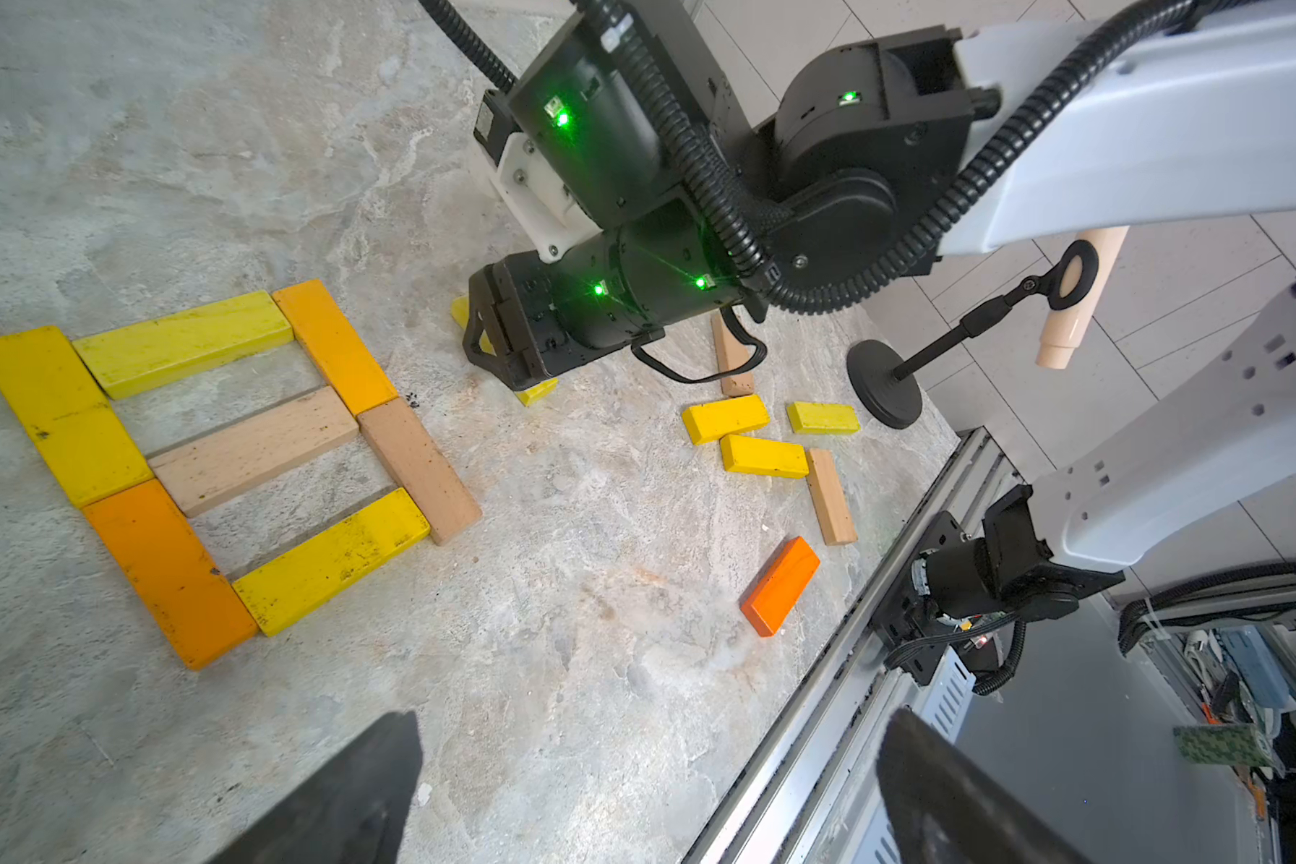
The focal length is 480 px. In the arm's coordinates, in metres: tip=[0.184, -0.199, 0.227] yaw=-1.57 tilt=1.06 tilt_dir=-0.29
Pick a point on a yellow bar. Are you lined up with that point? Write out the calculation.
Yellow bar: at (300, 579)
Going straight down, the gripper lands at: (467, 743)
Offset right in the picture ≈ -0.097 m
Offset up in the picture ≈ 0.067 m
Picture right, in the arm's axes = (cos(yaw), sin(yaw)) = (cos(-1.57), sin(-1.57)) = (0.001, -1.000)
Picture up, in the arm's axes = (-sin(yaw), cos(yaw)) = (1.000, 0.001)
Move = offset right × picture right + offset up × picture up = -0.097 × (0.001, -1.000) + 0.067 × (1.000, 0.001) = (0.067, 0.097) m
New position = tip + move = (0.184, -0.199) + (0.067, 0.097) = (0.251, -0.102) m
Length of the move = √(0.067² + 0.097²) = 0.118 m
Lined up (within 0.02 m)? 0.118 ≥ 0.02, so no
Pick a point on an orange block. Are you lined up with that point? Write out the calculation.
Orange block: at (194, 603)
Going straight down, the gripper lands at: (467, 743)
Offset right in the picture ≈ -0.135 m
Offset up in the picture ≈ 0.052 m
Picture right, in the arm's axes = (cos(yaw), sin(yaw)) = (cos(-1.57), sin(-1.57)) = (0.001, -1.000)
Picture up, in the arm's axes = (-sin(yaw), cos(yaw)) = (1.000, 0.001)
Move = offset right × picture right + offset up × picture up = -0.135 × (0.001, -1.000) + 0.052 × (1.000, 0.001) = (0.052, 0.135) m
New position = tip + move = (0.184, -0.199) + (0.052, 0.135) = (0.236, -0.064) m
Length of the move = √(0.052² + 0.135²) = 0.145 m
Lined up (within 0.02 m)? 0.145 ≥ 0.02, so no
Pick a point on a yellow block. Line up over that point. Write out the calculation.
Yellow block: at (141, 356)
Going straight down, the gripper lands at: (467, 743)
Offset right in the picture ≈ -0.197 m
Offset up in the picture ≈ 0.164 m
Picture right, in the arm's axes = (cos(yaw), sin(yaw)) = (cos(-1.57), sin(-1.57)) = (0.001, -1.000)
Picture up, in the arm's axes = (-sin(yaw), cos(yaw)) = (1.000, 0.001)
Move = offset right × picture right + offset up × picture up = -0.197 × (0.001, -1.000) + 0.164 × (1.000, 0.001) = (0.164, 0.197) m
New position = tip + move = (0.184, -0.199) + (0.164, 0.197) = (0.348, -0.002) m
Length of the move = √(0.164² + 0.197²) = 0.256 m
Lined up already (within 0.02 m)? 0.256 ≥ 0.02, so no
